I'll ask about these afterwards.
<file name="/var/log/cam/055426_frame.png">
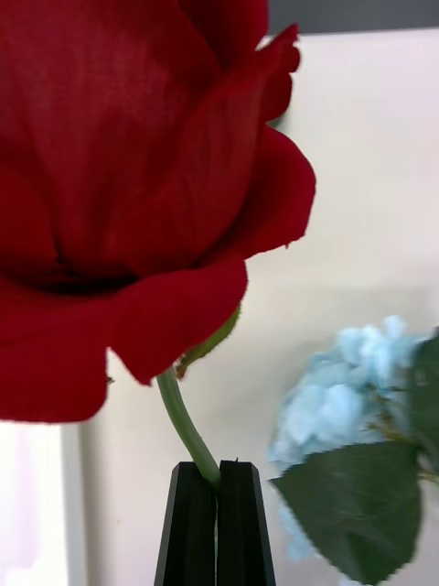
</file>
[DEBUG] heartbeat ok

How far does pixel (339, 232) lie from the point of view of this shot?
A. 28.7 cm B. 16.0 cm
A. 28.7 cm
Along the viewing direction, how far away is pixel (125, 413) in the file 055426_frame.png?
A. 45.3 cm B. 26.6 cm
B. 26.6 cm
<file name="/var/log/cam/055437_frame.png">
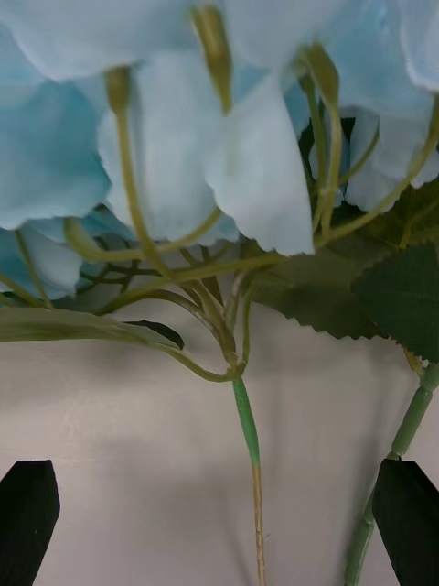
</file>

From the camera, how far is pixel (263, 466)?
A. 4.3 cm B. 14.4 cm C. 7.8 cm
B. 14.4 cm
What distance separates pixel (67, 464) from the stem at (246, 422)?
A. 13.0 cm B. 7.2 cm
B. 7.2 cm
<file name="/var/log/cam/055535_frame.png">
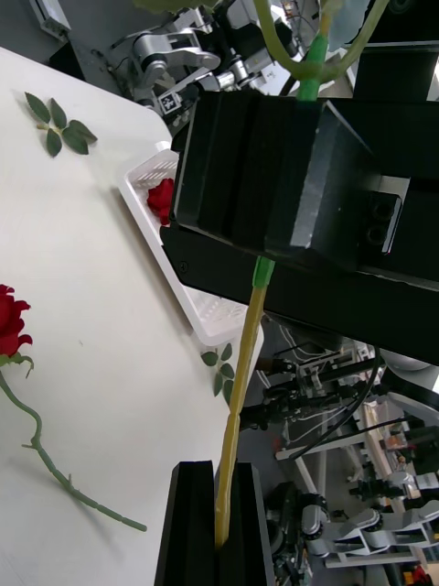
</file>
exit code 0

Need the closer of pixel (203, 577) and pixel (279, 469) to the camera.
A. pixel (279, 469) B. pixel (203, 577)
B. pixel (203, 577)
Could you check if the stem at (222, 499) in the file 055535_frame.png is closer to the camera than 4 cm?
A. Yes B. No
B. No
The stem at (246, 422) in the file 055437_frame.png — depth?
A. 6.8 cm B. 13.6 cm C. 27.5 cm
B. 13.6 cm
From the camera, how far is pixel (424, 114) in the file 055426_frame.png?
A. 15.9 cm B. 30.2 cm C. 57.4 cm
B. 30.2 cm
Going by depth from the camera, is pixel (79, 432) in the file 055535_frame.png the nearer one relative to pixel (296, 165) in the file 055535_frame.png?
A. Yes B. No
B. No
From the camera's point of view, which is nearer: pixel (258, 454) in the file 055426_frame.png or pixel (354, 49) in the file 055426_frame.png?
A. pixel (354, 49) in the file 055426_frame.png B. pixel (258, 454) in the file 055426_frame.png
B. pixel (258, 454) in the file 055426_frame.png
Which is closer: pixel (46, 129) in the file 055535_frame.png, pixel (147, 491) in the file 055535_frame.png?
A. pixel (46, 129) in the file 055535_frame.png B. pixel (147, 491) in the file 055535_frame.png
B. pixel (147, 491) in the file 055535_frame.png
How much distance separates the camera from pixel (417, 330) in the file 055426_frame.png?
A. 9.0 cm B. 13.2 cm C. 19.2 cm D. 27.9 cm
D. 27.9 cm
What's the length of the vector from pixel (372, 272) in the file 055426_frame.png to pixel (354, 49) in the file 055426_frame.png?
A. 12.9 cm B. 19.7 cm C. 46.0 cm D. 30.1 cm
B. 19.7 cm
